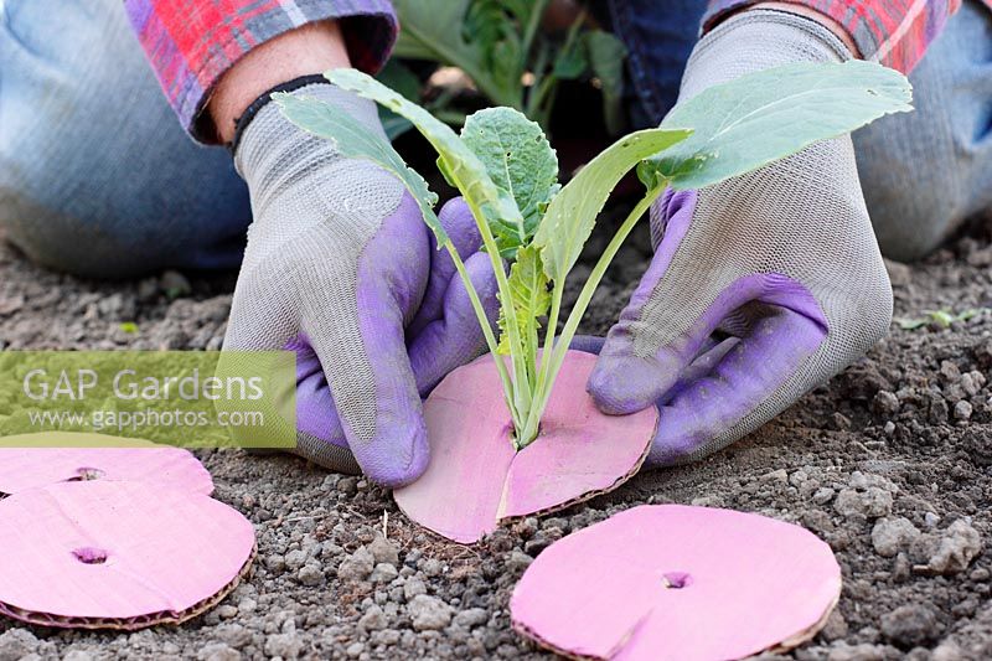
Distance, the plant stem located at column 579, row 313 to the young brassica plant located at column 568, row 215?
[A] 238mm
[B] 25mm
[C] 53mm
[D] 112mm
Answer: [C] 53mm
In this image, is the gardening glove located at column 748, row 274 over 340mm away from the camera?
[A] Yes
[B] No
Answer: [A] Yes
What's the distance from my viewpoint to the plant stem located at column 579, row 313?
[A] 86mm
[B] 644mm
[C] 329mm
[D] 168mm
Answer: [B] 644mm
distance the gardening glove located at column 748, row 274 and pixel column 275, row 423
[A] 339mm
[B] 549mm
[C] 209mm
Answer: [C] 209mm
